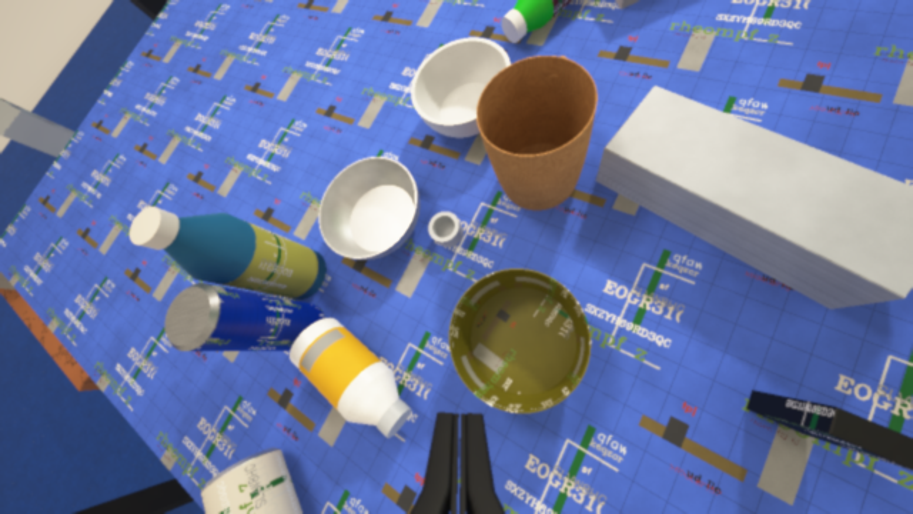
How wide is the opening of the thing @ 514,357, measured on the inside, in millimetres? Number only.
107

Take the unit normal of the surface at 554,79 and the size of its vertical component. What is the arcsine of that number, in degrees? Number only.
0

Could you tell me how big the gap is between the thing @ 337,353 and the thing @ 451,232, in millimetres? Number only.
127

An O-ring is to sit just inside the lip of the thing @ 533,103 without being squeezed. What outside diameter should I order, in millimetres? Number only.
87

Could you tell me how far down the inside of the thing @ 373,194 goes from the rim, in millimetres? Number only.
34

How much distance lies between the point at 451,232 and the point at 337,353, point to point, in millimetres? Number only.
164

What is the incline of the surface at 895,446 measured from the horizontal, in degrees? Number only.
0

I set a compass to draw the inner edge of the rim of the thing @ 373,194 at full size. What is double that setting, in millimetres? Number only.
114

